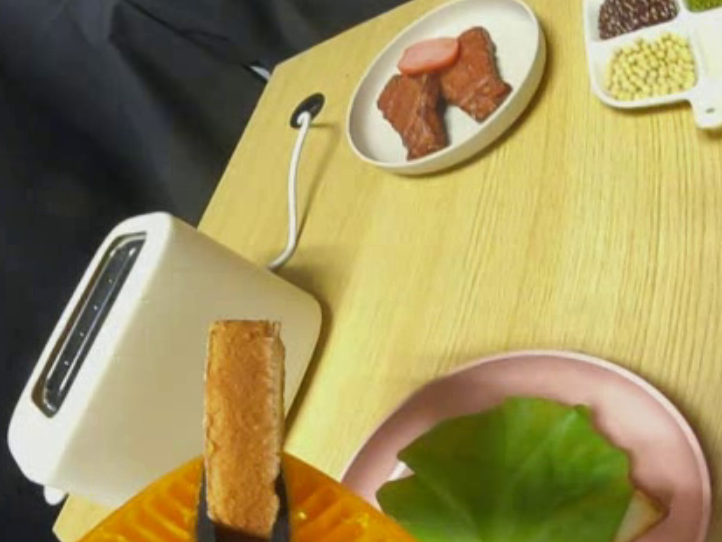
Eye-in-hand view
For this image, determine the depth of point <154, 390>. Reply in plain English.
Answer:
Measured from the camera, point <154, 390> is 32.4 cm away.
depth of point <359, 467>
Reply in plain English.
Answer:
Point <359, 467> has a depth from the camera of 30.6 cm.
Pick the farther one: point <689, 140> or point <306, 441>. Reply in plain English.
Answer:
Given point <689, 140> and point <306, 441>, the farther one from the lens is point <306, 441>.
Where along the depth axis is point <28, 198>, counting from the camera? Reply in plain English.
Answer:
The photo places point <28, 198> at a depth of 86.8 cm.
